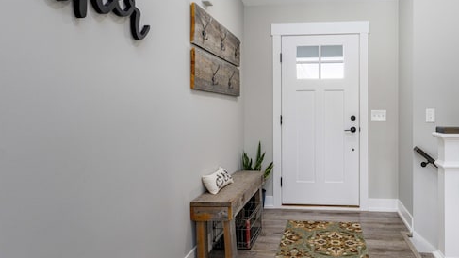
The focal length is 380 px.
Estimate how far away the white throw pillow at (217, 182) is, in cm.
277.5
